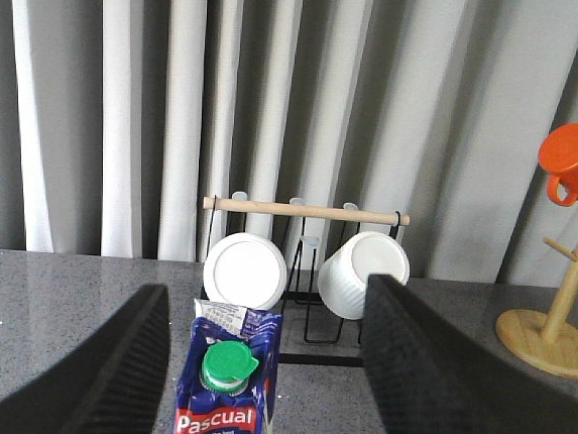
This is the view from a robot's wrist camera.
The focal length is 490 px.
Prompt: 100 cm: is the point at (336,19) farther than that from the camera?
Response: No.

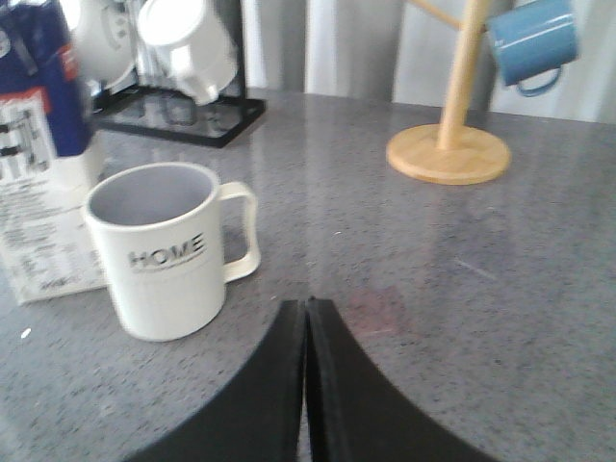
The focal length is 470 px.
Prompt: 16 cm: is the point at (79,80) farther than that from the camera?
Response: Yes.

